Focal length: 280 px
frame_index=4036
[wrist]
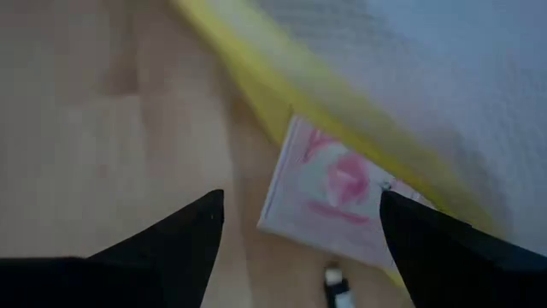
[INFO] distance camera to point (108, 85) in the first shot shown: 14.9 cm
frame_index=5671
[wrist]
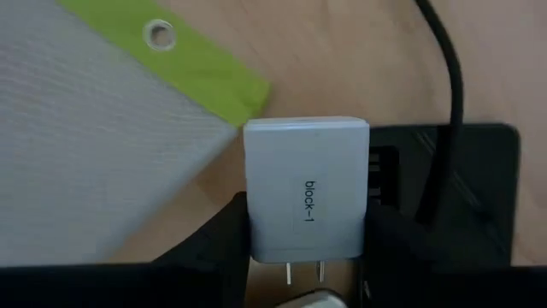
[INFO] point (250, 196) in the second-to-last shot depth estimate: 14.5 cm
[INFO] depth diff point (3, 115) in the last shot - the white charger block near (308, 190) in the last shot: 4.9 cm
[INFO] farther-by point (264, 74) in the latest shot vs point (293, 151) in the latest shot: 4.9 cm
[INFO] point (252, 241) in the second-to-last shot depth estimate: 14.2 cm
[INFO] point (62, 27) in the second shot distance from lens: 12.6 cm
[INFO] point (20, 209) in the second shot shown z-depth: 13.5 cm
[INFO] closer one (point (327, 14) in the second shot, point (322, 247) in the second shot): Point (322, 247) in the second shot
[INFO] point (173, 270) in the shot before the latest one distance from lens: 6.6 cm
